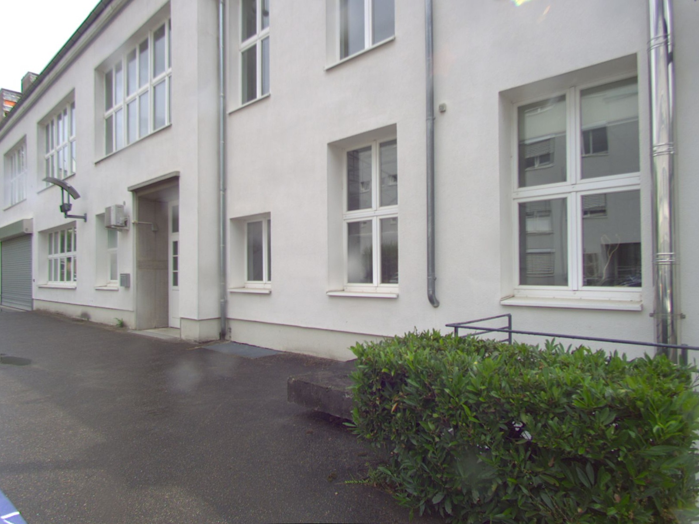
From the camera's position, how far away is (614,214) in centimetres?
963

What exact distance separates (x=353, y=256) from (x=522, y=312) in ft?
10.3

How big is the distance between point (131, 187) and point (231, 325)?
4729 mm

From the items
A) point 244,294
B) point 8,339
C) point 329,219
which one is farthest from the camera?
point 8,339

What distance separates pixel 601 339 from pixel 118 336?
996 centimetres

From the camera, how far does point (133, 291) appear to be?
10.6 m

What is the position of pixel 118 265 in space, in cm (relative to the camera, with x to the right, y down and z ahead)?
(-617, 10, 1122)

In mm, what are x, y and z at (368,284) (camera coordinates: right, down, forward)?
(325, 390, 7735)

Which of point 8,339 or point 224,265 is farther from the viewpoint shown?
point 8,339

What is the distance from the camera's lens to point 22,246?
18259 millimetres

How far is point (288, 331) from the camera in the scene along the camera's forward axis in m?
7.62

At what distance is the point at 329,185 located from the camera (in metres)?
7.02

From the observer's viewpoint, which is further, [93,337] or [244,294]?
[93,337]

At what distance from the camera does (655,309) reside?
4272 mm

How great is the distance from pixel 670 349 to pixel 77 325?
1381cm

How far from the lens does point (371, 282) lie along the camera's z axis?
7811 millimetres

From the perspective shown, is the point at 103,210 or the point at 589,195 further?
the point at 103,210

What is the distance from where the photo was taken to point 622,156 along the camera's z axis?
6592mm

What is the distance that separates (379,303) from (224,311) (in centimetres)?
395

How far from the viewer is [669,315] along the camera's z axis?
420 centimetres

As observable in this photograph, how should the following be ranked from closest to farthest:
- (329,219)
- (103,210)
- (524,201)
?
(524,201) → (329,219) → (103,210)

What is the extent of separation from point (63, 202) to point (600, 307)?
52.9 feet

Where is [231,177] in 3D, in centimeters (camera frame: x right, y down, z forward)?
(-240, -167, 874)
